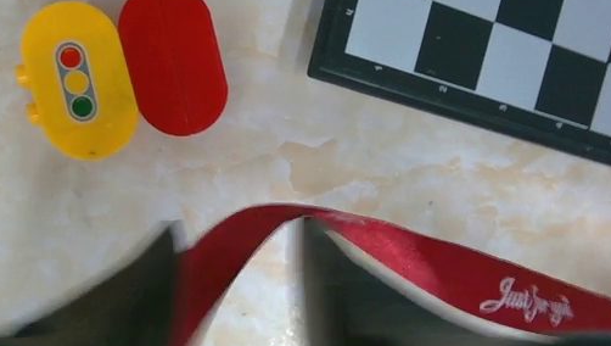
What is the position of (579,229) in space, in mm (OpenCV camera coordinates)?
(159, 33, 327)

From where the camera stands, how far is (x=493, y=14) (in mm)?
267

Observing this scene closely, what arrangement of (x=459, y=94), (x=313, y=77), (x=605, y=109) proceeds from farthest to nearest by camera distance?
(x=605, y=109) → (x=459, y=94) → (x=313, y=77)

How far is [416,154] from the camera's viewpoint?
286 millimetres

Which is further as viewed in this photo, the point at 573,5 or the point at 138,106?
the point at 573,5

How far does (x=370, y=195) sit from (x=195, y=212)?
9.2cm

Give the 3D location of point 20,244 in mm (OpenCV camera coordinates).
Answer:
(-130, 33, 226)

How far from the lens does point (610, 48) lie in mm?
292

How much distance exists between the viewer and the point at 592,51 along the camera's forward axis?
0.288m

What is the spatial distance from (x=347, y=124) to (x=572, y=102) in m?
0.119

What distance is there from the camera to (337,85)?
9.70 inches

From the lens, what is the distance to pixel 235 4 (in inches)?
9.68

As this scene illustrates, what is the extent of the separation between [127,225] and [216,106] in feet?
0.244

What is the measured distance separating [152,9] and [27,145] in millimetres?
85

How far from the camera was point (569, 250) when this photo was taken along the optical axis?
326 mm

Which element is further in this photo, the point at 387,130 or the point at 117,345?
the point at 387,130

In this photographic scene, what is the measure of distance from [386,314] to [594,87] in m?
0.258

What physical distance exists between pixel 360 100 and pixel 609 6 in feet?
0.455

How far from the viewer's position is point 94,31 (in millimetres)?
198

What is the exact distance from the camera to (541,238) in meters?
0.319

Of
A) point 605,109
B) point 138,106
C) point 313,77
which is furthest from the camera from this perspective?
point 605,109

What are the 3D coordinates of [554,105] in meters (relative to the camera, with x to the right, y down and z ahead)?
(0.127, -0.035, 0.285)
